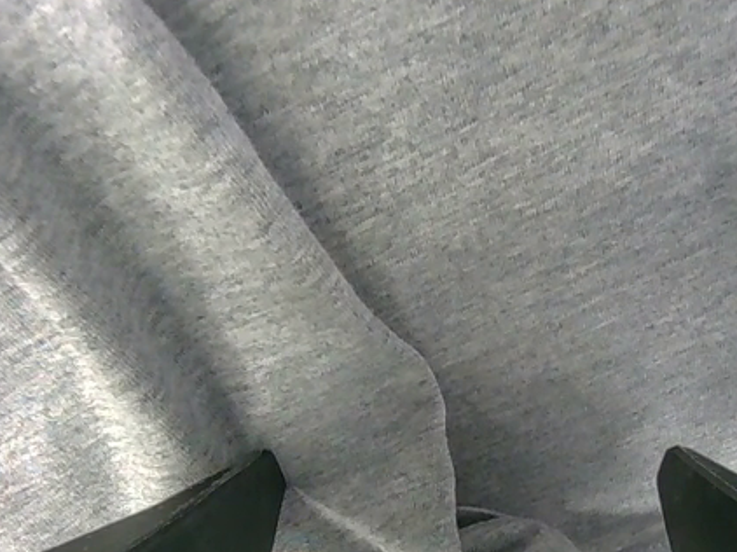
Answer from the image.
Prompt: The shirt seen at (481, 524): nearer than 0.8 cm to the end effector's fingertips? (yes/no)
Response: no

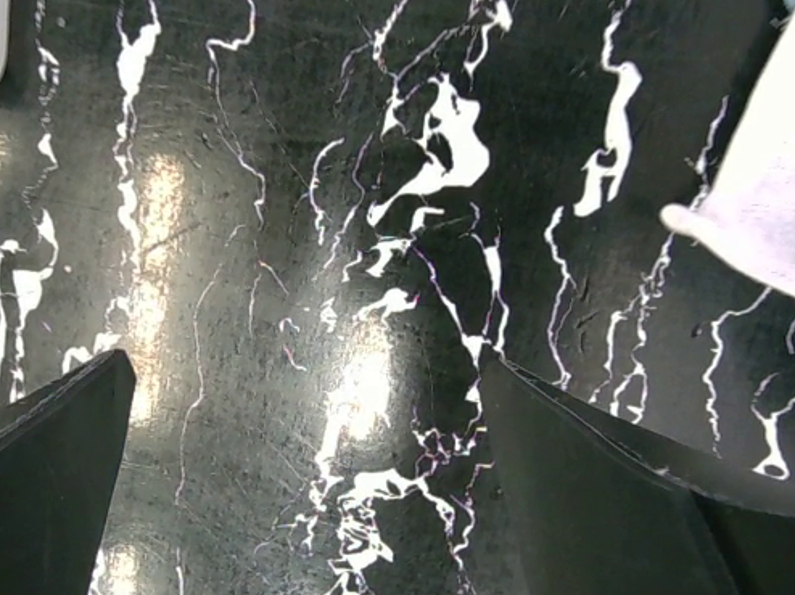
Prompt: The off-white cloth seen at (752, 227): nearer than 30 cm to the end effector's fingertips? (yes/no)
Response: yes

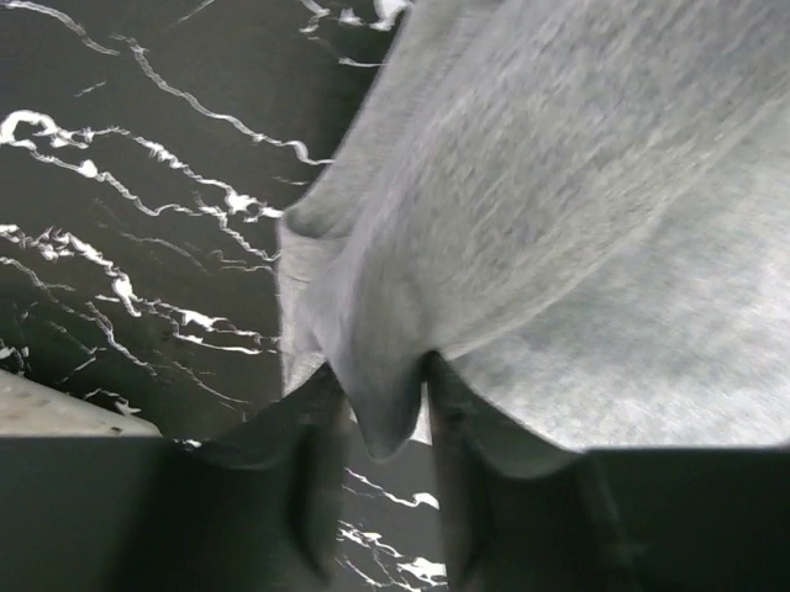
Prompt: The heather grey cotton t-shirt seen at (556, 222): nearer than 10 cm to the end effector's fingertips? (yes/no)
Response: yes

